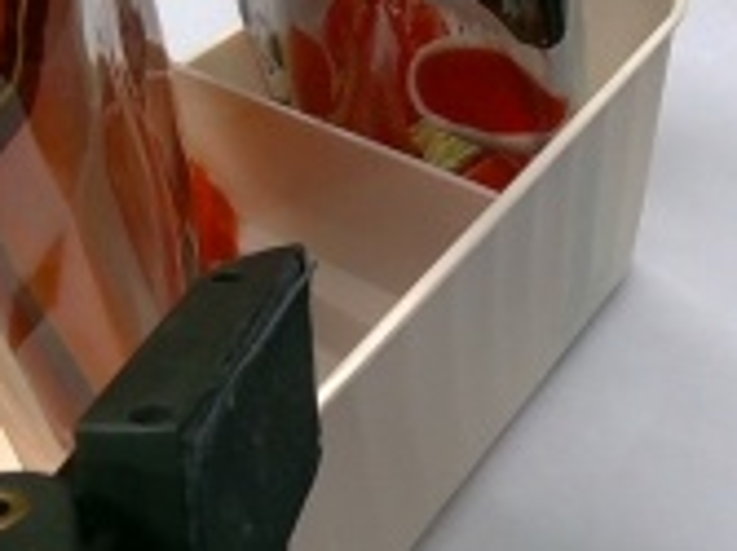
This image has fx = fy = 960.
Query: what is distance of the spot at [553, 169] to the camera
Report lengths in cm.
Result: Close to 18.7 cm.
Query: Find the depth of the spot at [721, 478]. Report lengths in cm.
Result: Approximately 23.3 cm.
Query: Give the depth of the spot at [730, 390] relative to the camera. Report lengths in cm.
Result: The spot at [730, 390] sits about 25.0 cm away.
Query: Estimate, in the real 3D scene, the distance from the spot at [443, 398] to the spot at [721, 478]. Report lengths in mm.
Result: Close to 86 mm.
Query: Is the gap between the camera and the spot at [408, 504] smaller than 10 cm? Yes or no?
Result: No.
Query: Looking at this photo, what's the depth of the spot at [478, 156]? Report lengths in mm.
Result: That's 223 mm.
